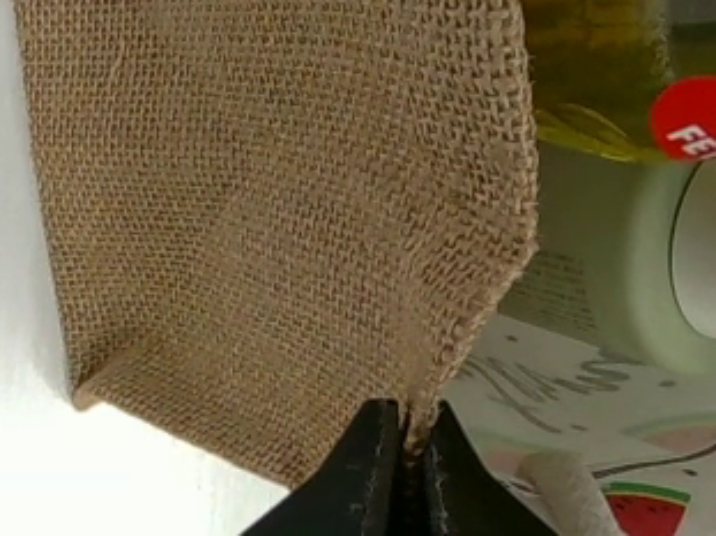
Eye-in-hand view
Please identify which of the pale greenish-white cylinder at (666,261) and the yellow bottle at (620,8) is nearest the camera.
yellow bottle
Which one is more in the foreground, the spot at pixel (643,249) or the spot at pixel (401,203)?
spot at pixel (401,203)
I'm checking: the spot at pixel (10,383) further than 0.12 metres from the camera?
yes
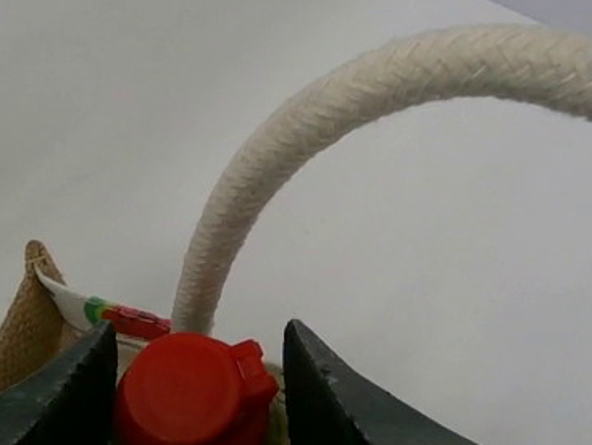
Please identify which of the yellow bottle at (189,411) and the spot at pixel (531,397) is nearest the camera.
yellow bottle at (189,411)
Which one is more in the foreground, the spot at pixel (154,268) or the spot at pixel (231,124)?
spot at pixel (154,268)
I'm checking: the spot at pixel (147,84) further than 0.2 metres from the camera?
yes
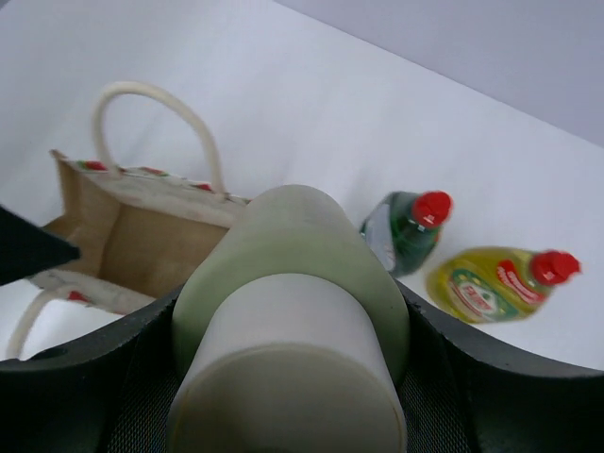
Please identify which of the green bottle at (405,229) and the spot at pixel (25,41) is nearest the camera.
green bottle at (405,229)
I'm checking: the spot at pixel (223,68) further than 0.3 metres from the camera?
yes
